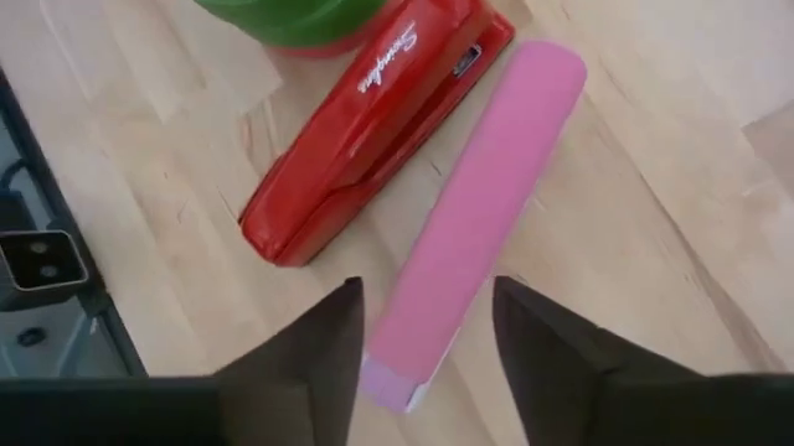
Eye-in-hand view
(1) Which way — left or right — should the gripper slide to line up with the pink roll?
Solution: Right.
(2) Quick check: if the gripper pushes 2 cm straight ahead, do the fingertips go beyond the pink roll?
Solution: No.
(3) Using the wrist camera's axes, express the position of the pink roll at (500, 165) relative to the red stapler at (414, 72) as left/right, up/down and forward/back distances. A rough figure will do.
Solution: Right 3 cm, then down 4 cm, then back 2 cm.
